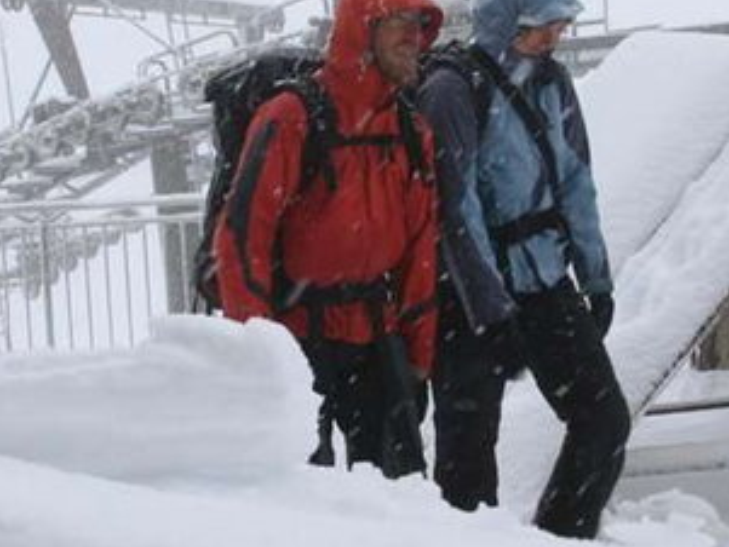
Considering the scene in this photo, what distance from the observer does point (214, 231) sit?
11.9ft

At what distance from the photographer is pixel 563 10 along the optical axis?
392cm

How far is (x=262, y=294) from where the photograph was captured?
3563 millimetres

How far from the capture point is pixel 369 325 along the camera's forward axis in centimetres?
374

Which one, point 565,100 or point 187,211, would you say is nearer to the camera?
point 565,100

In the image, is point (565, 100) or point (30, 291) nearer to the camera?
point (565, 100)

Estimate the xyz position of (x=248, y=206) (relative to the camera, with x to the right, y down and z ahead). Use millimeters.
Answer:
(-283, -163, 3528)

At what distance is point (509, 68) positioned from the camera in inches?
158

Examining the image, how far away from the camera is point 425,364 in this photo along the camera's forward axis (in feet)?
12.8

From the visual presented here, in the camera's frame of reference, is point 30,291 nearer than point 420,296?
No

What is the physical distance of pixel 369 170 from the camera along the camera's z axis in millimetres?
3675

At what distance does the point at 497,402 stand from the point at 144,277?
486 centimetres

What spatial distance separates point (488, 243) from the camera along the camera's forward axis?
151 inches

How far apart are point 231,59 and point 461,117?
10082 millimetres

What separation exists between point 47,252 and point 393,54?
5519 millimetres

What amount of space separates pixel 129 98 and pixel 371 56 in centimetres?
1124

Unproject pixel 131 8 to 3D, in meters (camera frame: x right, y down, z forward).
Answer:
(-2.67, -3.05, 16.60)

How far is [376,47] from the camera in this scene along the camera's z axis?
366 centimetres

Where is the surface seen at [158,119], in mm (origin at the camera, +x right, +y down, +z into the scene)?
(-2090, -1563, 14709)

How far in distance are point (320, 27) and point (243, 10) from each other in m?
5.48

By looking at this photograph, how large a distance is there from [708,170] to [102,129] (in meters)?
10.2
